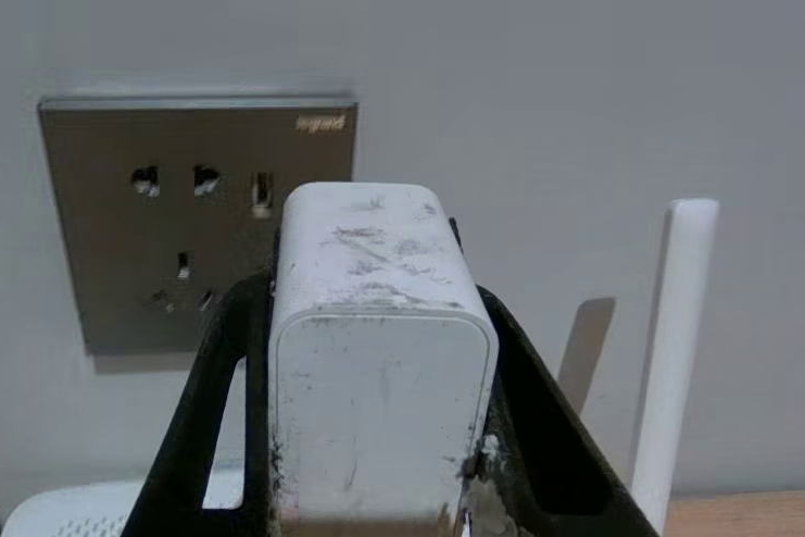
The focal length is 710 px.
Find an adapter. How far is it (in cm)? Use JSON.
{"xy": [378, 385], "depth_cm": 9.3}
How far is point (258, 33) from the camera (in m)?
0.20
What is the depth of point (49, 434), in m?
0.28
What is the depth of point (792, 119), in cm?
23.9
